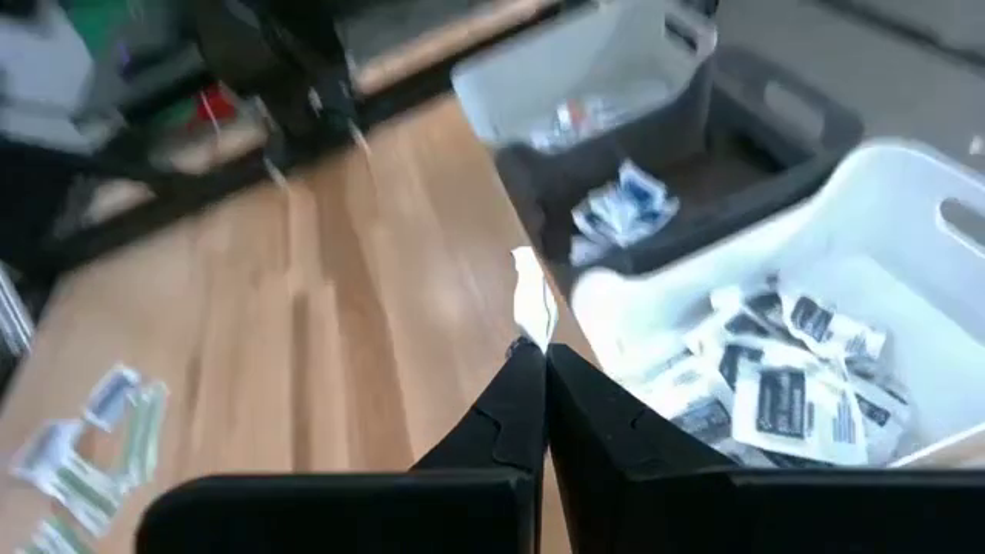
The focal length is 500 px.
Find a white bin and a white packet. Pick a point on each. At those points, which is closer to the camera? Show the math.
White bin: at (624, 43), depth ≈ 47.1 cm
White packet: at (794, 414), depth ≈ 23.1 cm
Comparison: 23.1 < 47.1
Closer to the camera: white packet
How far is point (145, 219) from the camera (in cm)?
61.1
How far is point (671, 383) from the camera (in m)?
0.265
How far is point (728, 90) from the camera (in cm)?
37.3
